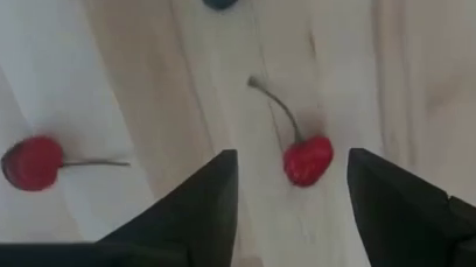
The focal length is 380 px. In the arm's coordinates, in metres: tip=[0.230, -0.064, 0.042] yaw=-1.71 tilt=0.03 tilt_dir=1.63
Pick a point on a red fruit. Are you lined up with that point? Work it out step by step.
Red fruit: at (32, 160)
Where the gripper would land: (287, 92)
Gap right in the picture ≈ -0.107 m
Gap up in the picture ≈ -0.026 m
Picture right, in the arm's axes = (cos(yaw), sin(yaw)) = (cos(-1.71), sin(-1.71)) = (-0.139, -0.990)
Picture up, in the arm's axes = (-sin(yaw), cos(yaw)) = (0.990, -0.139)
Move = gap right × picture right + gap up × picture up = -0.107 × (-0.139, -0.990) + (-0.026) × (0.990, -0.139) = (-0.011, 0.110) m
Goal = tip + move = (0.230, -0.064) + (-0.011, 0.110) = (0.219, 0.046) m
Distance to move = √((-0.011)² + 0.110²) = 0.111 m
Lined up (within 0.02 m)? 0.111 ≥ 0.02, so no
